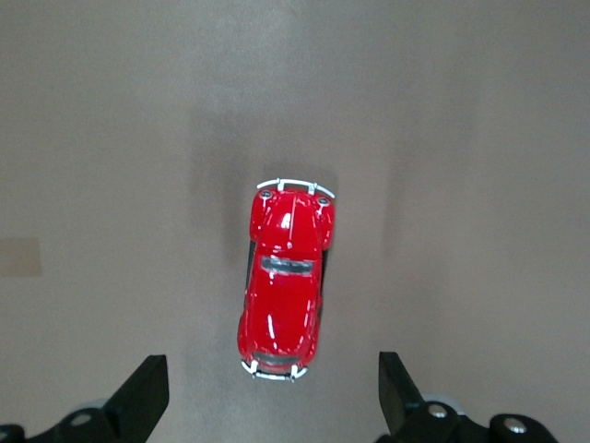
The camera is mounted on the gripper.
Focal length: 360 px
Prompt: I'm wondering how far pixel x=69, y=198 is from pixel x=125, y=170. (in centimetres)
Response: 3.7 centimetres

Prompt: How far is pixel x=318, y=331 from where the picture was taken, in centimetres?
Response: 21.5 centimetres

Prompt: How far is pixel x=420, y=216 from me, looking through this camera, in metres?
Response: 0.210 metres

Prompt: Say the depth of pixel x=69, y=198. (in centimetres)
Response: 20.5 centimetres

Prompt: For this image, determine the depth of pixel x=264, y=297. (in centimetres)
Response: 18.3 centimetres

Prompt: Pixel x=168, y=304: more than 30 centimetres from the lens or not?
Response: no

